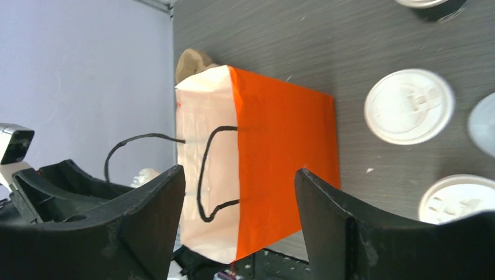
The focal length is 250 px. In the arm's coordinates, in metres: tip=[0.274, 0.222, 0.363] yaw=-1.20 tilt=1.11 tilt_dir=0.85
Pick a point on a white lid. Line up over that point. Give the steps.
White lid: at (410, 103)
Going straight down, the gripper lands at: (390, 161)
Offset right in the image ≈ 0.050 m
Offset up in the image ≈ 0.070 m
Image right, in the arm's axes = (cos(yaw), sin(yaw)) = (cos(-1.20), sin(-1.20)) = (0.362, -0.932)
Image up, in the arm's axes = (-sin(yaw), cos(yaw)) = (0.932, 0.362)
Move = offset right × image right + offset up × image up = 0.050 × (0.362, -0.932) + 0.070 × (0.932, 0.362) = (0.083, -0.021) m
New position = tip + move = (0.274, 0.222) + (0.083, -0.021) = (0.357, 0.201) m
Distance to move = √(0.083² + (-0.021)²) = 0.086 m
Lined up to begin with (within 0.02 m)? 0.086 ≥ 0.02, so no
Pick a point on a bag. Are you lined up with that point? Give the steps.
Bag: at (257, 128)
Going straight down, the gripper lands at: (390, 161)
Offset right in the image ≈ -0.087 m
Offset up in the image ≈ 0.042 m
Image right, in the arm's axes = (cos(yaw), sin(yaw)) = (cos(-1.20), sin(-1.20)) = (0.362, -0.932)
Image up, in the arm's axes = (-sin(yaw), cos(yaw)) = (0.932, 0.362)
Move = offset right × image right + offset up × image up = -0.087 × (0.362, -0.932) + 0.042 × (0.932, 0.362) = (0.008, 0.096) m
New position = tip + move = (0.274, 0.222) + (0.008, 0.096) = (0.282, 0.318) m
Distance to move = √(0.008² + 0.096²) = 0.096 m
Lined up (within 0.02 m)? 0.096 ≥ 0.02, so no
